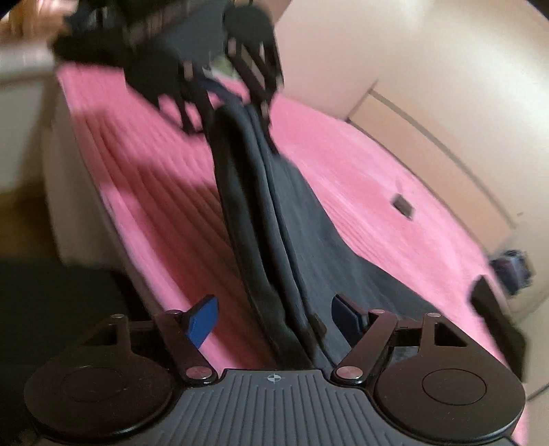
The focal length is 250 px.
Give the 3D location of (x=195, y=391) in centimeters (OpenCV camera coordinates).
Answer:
(-1.6, 3.6, 4.8)

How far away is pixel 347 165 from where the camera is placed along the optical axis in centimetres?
66.7

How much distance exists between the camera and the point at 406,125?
151.4cm

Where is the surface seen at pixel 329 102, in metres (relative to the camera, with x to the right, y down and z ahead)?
(0.411, -0.848, 1.431)

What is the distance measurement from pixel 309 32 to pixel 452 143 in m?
1.252

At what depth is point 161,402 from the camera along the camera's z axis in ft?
0.140

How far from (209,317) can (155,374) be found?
0.201 ft

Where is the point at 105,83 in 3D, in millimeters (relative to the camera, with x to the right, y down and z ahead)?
(-305, -290, 349)

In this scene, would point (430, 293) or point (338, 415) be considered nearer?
point (338, 415)

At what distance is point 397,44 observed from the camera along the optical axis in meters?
1.264

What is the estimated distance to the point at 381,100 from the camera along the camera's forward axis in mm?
1577

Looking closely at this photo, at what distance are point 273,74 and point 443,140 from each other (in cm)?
182.2

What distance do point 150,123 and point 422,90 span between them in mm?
1917

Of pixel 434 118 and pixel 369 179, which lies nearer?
pixel 369 179

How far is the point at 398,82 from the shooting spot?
1.460 m

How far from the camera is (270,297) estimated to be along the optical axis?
0.140 m

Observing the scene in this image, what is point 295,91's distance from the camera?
118.7cm

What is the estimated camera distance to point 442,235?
2.520ft

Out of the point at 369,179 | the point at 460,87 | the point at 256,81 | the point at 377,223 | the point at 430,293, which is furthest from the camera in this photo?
the point at 460,87

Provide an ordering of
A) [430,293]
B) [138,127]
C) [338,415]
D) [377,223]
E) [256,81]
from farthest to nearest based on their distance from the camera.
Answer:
1. [377,223]
2. [430,293]
3. [138,127]
4. [256,81]
5. [338,415]

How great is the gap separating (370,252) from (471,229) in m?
1.666

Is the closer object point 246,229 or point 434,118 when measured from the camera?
point 246,229

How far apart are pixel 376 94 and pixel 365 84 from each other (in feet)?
0.507
